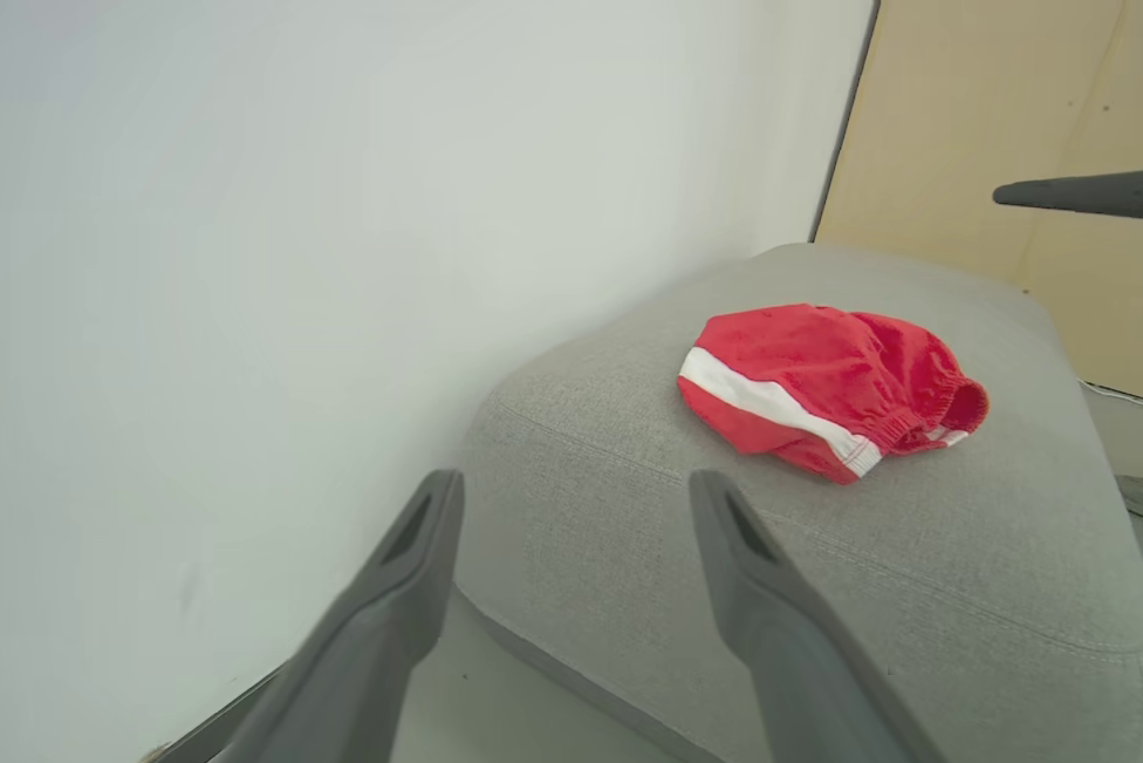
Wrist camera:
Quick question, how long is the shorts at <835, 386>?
About 22.2 centimetres.
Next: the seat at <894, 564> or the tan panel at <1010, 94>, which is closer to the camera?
The seat is closer.
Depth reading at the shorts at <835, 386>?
It's roughly 41.3 centimetres from the lens.
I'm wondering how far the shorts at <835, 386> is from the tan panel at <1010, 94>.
About 141.1 centimetres, straight-line.
